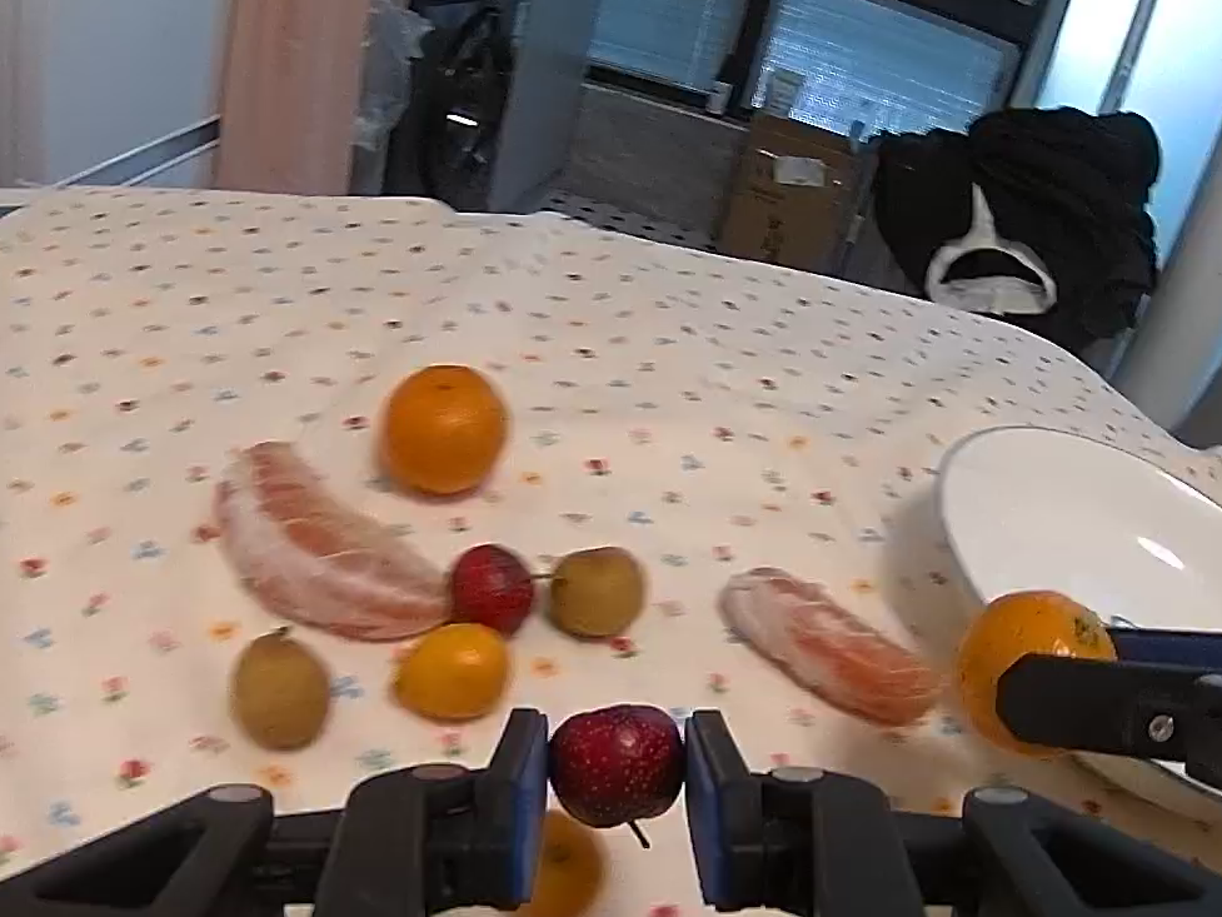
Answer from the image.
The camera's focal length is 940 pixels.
In an unaltered print of this photo, which half, right or left, should you tell a friend to check for the peeled citrus segment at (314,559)?
left
Suppose the wrist-camera picture is spun 180 degrees. Of the peeled citrus segment or the orange at (445,418), which ends up closer to the image's top?
the peeled citrus segment
Moving your eyes upward from the bottom of the picture, which do you hit first: the peeled citrus segment or the orange at (445,418)?
the peeled citrus segment
With x increasing rightward, is the step dx from the image centre to the peeled citrus segment positive?
no
